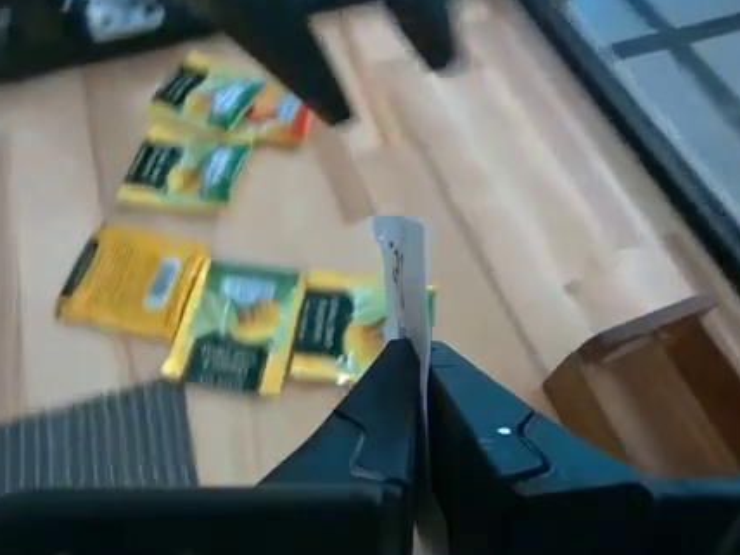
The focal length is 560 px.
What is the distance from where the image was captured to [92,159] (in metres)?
0.379

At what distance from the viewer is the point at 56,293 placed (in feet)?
1.083

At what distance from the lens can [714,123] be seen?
1547mm

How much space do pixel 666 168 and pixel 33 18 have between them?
44.4cm

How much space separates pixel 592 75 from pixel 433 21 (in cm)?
34.6

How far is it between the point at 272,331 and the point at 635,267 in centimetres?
22.4

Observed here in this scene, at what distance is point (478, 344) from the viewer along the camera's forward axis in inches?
12.59

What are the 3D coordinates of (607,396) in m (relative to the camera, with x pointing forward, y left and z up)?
(0.260, -0.110, -0.055)

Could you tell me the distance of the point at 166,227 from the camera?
353mm

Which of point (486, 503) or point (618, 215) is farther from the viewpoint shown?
point (618, 215)

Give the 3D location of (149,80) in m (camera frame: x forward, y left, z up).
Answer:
(0.416, 0.164, 0.146)

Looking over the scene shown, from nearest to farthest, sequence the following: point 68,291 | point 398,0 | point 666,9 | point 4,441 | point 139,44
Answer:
point 398,0
point 4,441
point 68,291
point 139,44
point 666,9

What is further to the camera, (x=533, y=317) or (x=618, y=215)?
(x=618, y=215)

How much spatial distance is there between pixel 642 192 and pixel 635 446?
0.628ft

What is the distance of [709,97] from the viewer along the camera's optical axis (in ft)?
5.230

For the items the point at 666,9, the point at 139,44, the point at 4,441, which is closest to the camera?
the point at 4,441

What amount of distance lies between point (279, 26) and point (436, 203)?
0.890 ft

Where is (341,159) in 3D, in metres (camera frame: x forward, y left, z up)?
(0.382, 0.019, 0.080)

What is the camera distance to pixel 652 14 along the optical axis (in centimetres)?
176.3

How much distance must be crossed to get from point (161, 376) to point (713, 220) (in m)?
0.342

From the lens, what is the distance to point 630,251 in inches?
13.85

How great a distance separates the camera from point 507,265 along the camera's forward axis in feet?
1.134

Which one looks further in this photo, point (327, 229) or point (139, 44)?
point (139, 44)
